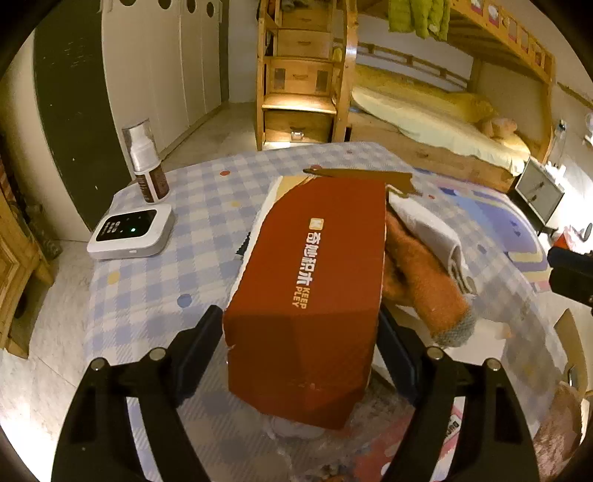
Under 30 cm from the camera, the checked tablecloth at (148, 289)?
Yes.

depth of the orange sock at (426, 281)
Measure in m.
0.102 m.

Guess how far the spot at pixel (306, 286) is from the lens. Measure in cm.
11.5 cm.

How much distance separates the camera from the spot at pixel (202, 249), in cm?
18.0 cm.

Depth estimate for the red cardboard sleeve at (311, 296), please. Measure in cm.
11.2 cm.

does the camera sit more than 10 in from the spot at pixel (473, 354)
No.

